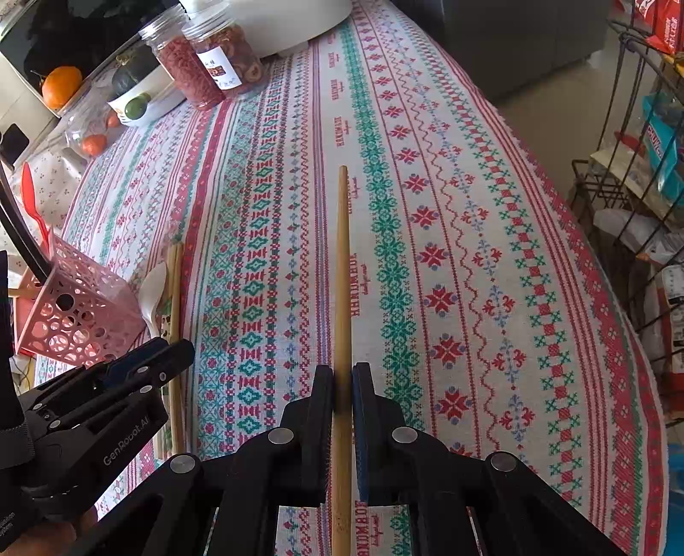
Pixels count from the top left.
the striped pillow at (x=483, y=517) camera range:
not in this picture
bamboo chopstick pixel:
(x=342, y=273)
